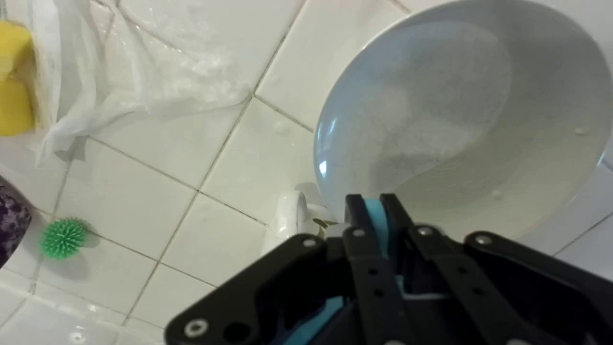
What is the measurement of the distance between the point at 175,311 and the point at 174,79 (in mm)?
291

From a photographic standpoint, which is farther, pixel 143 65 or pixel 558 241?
pixel 558 241

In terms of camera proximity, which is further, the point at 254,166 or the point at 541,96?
the point at 254,166

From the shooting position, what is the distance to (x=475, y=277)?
95 mm

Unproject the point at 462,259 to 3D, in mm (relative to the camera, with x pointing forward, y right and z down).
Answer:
(103, 45, 25)

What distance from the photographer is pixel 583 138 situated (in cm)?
26.2

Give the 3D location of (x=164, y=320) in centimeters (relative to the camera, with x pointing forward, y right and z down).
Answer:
(43.9, -18.1, 18.1)

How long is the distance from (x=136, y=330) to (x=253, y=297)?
1.466ft

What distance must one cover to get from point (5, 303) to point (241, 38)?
41.4 cm

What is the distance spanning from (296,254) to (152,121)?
0.237m

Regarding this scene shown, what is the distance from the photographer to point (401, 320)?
0.077 meters

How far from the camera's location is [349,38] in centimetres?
25.8

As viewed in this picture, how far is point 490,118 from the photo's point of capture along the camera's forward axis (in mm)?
274

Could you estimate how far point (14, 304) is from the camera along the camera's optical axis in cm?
40.9

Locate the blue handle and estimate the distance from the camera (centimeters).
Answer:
[378,217], 15.1 centimeters

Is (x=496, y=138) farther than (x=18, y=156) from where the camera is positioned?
No

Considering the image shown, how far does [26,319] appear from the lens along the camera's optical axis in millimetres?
405

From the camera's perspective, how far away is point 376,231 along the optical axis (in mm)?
146

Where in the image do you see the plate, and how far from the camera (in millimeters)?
(431,105), 272 millimeters
